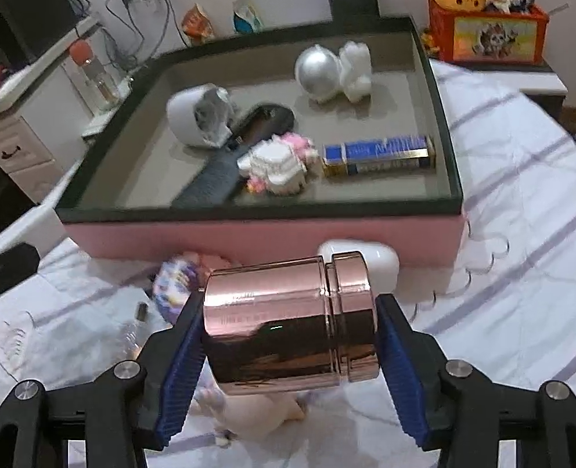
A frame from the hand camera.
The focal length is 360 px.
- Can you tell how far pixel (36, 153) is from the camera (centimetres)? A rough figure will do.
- 88cm.
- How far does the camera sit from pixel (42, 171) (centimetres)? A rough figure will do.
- 94cm.
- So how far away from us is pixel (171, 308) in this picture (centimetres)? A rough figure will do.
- 19cm.
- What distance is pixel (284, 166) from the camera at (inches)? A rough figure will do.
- 9in.
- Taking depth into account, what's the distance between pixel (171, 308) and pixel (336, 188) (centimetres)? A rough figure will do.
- 14cm.
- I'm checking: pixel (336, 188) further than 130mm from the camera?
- Yep.
